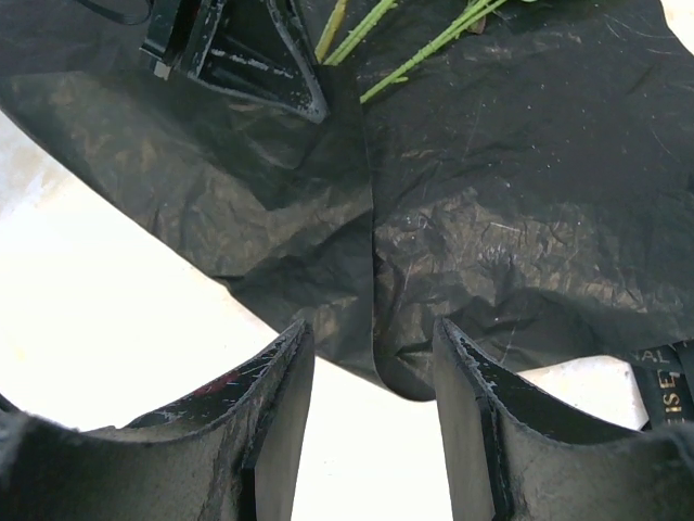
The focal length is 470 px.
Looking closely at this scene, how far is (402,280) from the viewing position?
335 millimetres

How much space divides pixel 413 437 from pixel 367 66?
0.949ft

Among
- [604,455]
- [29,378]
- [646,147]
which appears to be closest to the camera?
[604,455]

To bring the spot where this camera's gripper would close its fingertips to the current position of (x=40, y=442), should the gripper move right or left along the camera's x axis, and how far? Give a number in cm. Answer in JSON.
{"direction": "left", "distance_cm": 3.1}

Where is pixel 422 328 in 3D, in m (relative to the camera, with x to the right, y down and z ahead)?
(0.053, 0.048, 0.326)

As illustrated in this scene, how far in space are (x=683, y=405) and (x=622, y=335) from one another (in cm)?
5.7

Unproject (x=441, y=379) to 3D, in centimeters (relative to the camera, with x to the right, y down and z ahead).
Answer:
(2.5, 3.1, 12.1)

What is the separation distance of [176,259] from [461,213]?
0.218m

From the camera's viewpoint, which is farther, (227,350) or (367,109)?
(367,109)

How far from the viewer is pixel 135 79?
0.344 meters

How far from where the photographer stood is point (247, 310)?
0.348m

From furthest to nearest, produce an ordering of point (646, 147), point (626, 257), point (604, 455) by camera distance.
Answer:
point (646, 147)
point (626, 257)
point (604, 455)

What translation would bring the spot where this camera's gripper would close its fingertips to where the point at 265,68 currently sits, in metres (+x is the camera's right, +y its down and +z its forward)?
(-0.055, -0.131, 0.125)

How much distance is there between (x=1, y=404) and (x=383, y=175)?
32.3 cm

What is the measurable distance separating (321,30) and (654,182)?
0.292 metres

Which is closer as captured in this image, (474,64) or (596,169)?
(596,169)

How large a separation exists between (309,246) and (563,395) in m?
0.204

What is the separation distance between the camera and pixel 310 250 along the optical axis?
1.129ft

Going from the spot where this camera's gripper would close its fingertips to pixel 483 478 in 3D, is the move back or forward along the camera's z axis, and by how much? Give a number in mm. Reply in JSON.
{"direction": "back", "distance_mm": 74}

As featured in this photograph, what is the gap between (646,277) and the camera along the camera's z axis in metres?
0.300

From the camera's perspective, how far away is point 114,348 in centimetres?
35.4

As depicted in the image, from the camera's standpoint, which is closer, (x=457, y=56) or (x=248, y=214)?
(x=248, y=214)

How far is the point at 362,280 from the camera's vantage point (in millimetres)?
319

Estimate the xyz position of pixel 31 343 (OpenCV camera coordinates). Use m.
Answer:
(-0.233, 0.062, 0.364)

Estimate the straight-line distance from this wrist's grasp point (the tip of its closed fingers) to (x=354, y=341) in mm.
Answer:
158

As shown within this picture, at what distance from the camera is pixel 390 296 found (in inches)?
13.10

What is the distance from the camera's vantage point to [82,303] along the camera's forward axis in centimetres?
36.7
